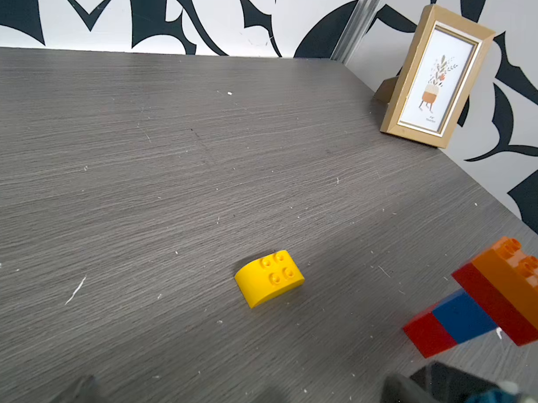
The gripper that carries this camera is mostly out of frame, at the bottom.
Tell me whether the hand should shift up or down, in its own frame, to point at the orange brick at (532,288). down
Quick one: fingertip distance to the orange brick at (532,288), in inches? 9.4
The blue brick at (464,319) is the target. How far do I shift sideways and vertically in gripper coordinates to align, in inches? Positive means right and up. 7.6, -3.6
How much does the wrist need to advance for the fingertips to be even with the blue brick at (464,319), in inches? 5.0
